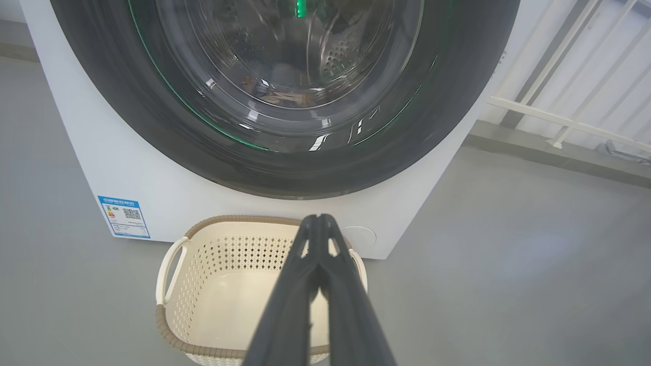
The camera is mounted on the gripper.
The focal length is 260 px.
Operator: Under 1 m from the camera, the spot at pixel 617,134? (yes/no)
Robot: No.
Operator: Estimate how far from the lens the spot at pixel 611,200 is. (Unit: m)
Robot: Approximately 1.279 m.
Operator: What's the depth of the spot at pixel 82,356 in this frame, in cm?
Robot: It's about 37.6 cm away.
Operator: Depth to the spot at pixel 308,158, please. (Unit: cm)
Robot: 38.9 cm from the camera.
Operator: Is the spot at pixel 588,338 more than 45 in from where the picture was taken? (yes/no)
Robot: No.
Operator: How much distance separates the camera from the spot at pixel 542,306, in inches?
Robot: Its depth is about 26.1 in.
